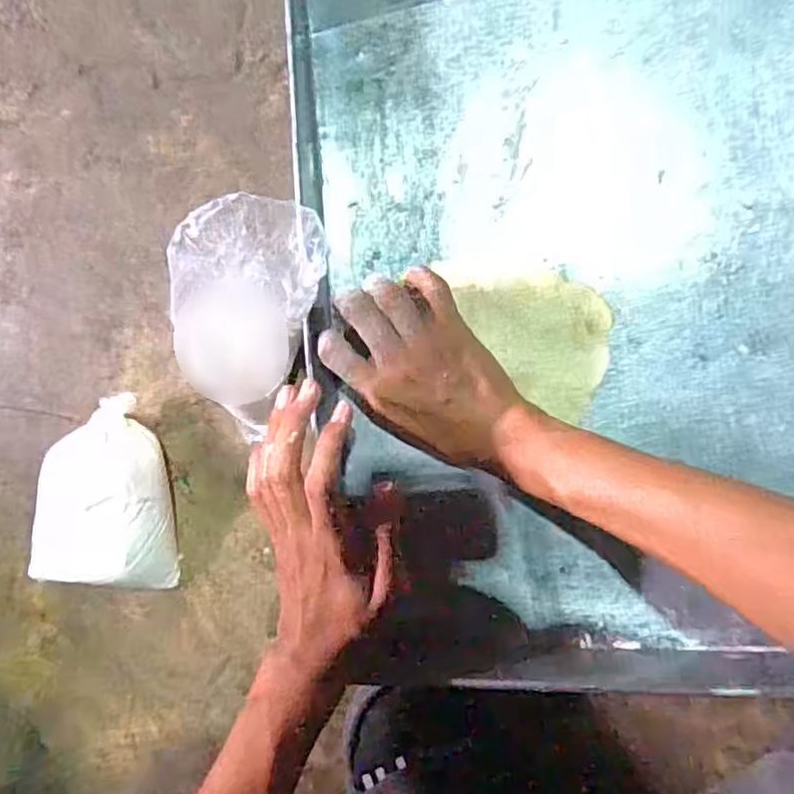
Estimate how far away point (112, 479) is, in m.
0.452
